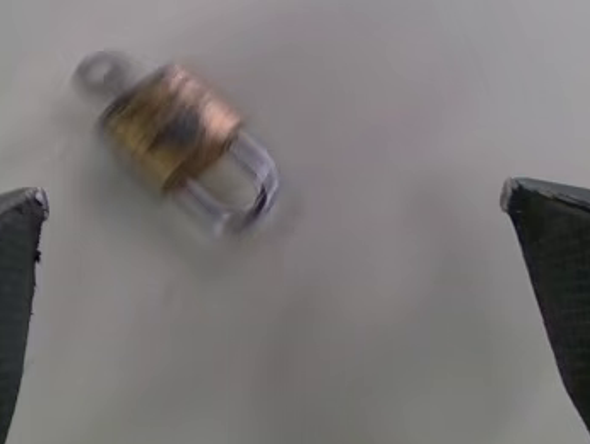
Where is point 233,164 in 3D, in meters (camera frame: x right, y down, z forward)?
(-0.013, -0.013, 0.145)

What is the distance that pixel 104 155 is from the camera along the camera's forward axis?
0.143 metres

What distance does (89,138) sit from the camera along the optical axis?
145 mm

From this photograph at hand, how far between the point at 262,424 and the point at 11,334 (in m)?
0.051

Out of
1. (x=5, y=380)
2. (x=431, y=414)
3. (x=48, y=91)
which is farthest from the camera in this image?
(x=48, y=91)

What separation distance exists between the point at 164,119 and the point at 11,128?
3.6 centimetres

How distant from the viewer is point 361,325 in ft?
0.416

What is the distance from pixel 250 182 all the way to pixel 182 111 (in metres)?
0.022

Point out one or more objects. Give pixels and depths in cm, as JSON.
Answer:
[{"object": "padlock", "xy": [165, 128], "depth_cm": 14.4}]

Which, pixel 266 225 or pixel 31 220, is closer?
pixel 31 220

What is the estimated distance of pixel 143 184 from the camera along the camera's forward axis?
142mm

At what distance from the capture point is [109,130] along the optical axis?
0.471ft

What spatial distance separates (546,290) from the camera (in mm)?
97

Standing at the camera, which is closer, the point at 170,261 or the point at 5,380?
the point at 5,380

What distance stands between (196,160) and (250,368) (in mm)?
46

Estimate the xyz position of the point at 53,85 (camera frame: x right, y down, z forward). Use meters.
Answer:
(-0.056, -0.032, 0.150)

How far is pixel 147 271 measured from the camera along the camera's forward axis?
133mm

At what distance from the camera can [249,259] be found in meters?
0.136
